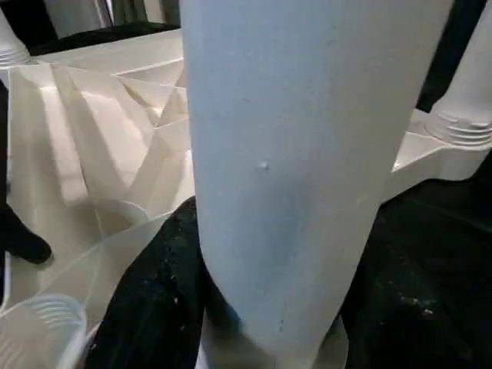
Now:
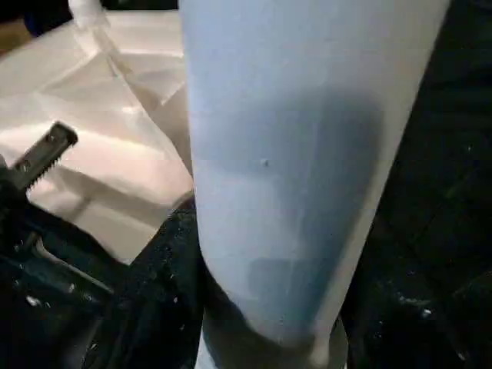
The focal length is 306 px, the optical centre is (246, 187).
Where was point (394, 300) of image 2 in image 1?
on the gripper
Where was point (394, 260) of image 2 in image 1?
on the gripper
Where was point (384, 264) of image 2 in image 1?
on the gripper
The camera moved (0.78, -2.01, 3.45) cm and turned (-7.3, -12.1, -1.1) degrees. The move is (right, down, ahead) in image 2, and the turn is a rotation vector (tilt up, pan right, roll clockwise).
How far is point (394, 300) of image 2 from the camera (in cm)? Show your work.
In image 1: it moves with the camera, so can't triangulate
Estimated depth ~ 6.0 cm
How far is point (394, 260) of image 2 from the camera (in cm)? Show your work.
In image 1: it moves with the camera, so can't triangulate
Estimated depth ~ 6.6 cm
